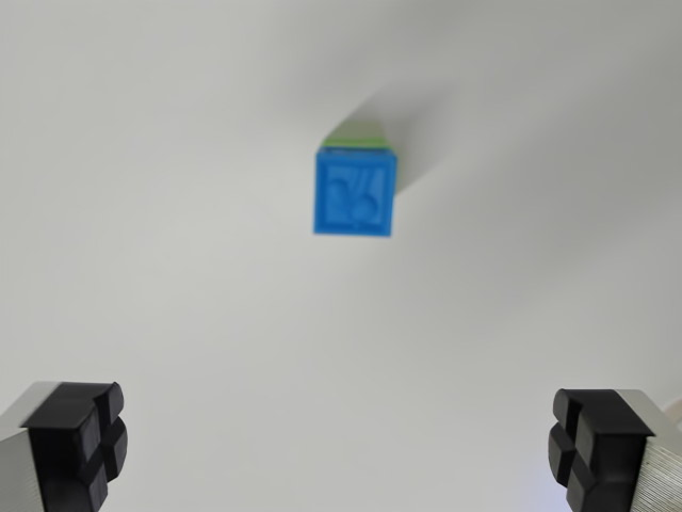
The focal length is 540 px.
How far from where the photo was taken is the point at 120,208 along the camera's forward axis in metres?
0.47

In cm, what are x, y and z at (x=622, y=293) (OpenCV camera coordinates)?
(24.5, 3.2, 48.8)

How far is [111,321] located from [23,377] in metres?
0.11

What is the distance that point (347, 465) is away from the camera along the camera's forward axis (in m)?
0.55

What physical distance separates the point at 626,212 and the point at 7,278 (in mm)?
547

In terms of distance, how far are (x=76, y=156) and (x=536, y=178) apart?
0.39 metres

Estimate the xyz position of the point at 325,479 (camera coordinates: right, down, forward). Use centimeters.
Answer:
(-2.5, 22.5, 55.1)

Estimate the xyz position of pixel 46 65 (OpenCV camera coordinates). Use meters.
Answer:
(-0.242, -0.153, 0.434)

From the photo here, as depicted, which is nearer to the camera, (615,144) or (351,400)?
(615,144)

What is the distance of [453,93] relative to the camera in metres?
0.44

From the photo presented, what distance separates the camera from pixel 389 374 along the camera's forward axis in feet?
1.69

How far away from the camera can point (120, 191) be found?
46.4 centimetres

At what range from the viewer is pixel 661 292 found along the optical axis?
1.600 feet

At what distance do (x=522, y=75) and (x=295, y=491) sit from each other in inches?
17.61

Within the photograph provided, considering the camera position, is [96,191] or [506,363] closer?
[96,191]

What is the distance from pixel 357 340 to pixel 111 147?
27.2 cm

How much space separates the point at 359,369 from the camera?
51.3 cm

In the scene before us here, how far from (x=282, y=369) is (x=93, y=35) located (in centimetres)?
32.5

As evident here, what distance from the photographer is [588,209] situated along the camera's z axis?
465 mm

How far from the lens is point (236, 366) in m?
0.51

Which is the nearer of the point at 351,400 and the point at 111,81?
the point at 111,81
